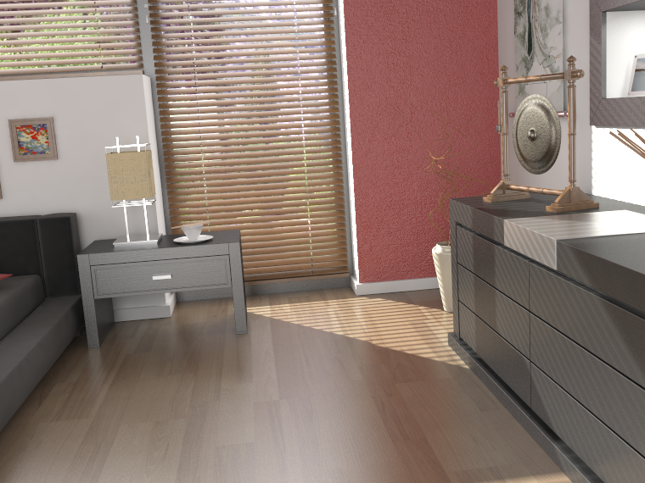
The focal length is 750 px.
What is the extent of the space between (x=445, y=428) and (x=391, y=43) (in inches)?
87.3

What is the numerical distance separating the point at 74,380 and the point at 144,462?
0.88 meters

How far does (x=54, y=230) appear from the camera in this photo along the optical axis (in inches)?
139

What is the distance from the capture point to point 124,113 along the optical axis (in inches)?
144

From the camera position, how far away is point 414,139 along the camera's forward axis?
154 inches

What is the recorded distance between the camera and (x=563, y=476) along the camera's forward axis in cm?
193

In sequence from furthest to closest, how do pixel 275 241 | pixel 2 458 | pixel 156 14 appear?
pixel 275 241
pixel 156 14
pixel 2 458

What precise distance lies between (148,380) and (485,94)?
2.25m

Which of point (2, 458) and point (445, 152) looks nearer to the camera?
point (2, 458)

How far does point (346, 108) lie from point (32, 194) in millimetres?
1613

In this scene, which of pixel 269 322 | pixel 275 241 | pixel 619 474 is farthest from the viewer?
pixel 275 241

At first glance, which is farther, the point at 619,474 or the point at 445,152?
the point at 445,152

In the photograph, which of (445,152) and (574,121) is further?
(445,152)

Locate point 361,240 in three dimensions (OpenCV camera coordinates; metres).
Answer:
(0.21, -0.01, 3.98)

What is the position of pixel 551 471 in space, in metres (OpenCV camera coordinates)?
(0.60, 0.61, 1.96)

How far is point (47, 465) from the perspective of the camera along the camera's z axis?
2221 mm

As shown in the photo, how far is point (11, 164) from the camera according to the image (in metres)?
3.64

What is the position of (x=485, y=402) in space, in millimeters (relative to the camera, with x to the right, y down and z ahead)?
(537, 528, 2451)

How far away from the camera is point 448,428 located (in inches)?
89.4

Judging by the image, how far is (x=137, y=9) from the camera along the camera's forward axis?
12.7ft

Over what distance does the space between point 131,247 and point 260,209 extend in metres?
0.92

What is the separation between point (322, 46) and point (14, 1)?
1563 mm

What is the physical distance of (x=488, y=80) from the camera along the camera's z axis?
3906mm
